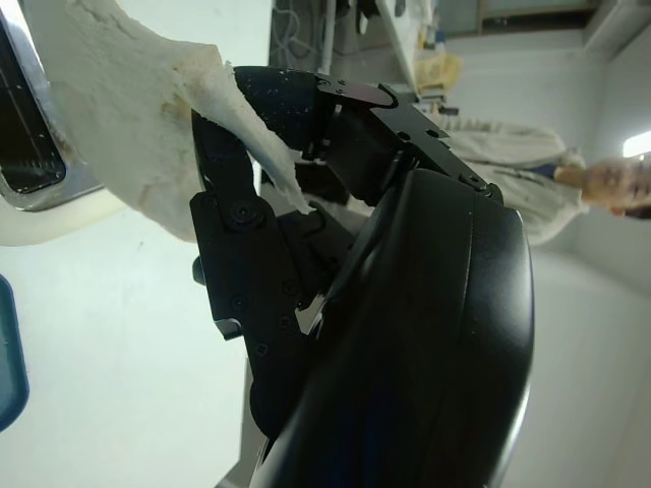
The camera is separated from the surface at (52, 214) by 18.3 cm.
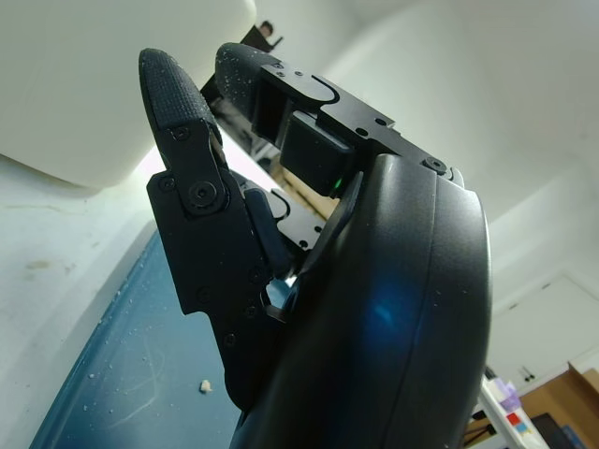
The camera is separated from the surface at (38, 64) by 14.0 cm.
